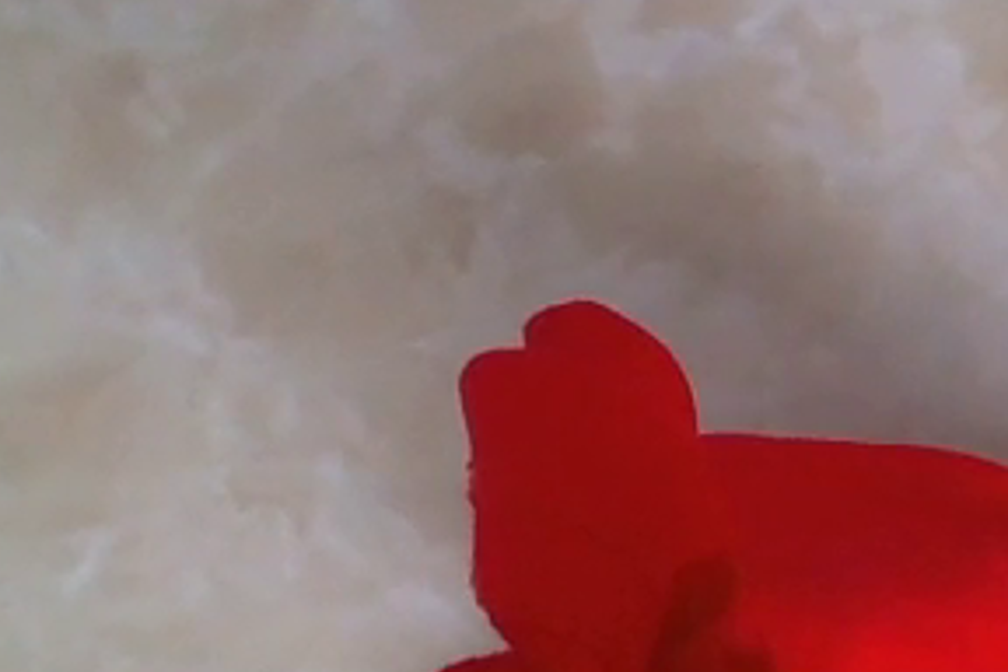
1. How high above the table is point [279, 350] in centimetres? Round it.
0
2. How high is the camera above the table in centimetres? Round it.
34
